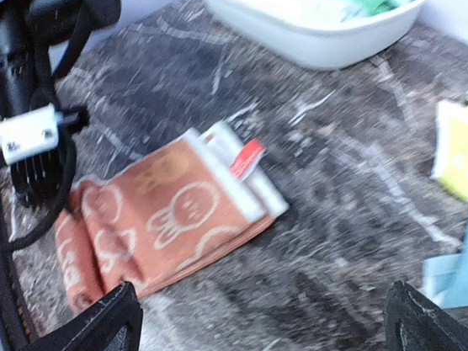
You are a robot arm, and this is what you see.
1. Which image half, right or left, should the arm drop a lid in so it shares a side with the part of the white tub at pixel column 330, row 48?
right
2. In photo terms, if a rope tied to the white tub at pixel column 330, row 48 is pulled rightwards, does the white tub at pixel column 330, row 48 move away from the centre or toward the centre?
away from the centre
